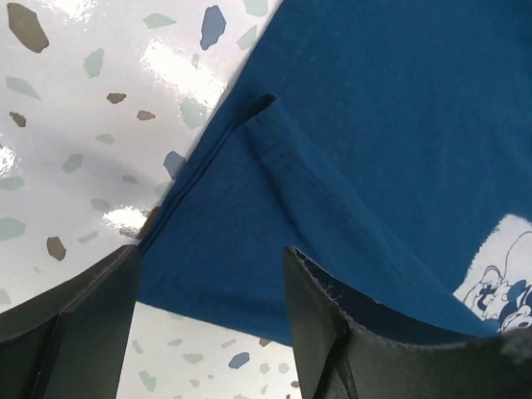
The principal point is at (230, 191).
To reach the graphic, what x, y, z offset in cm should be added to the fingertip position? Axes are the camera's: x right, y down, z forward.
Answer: [25.0, 6.6, 19.1]
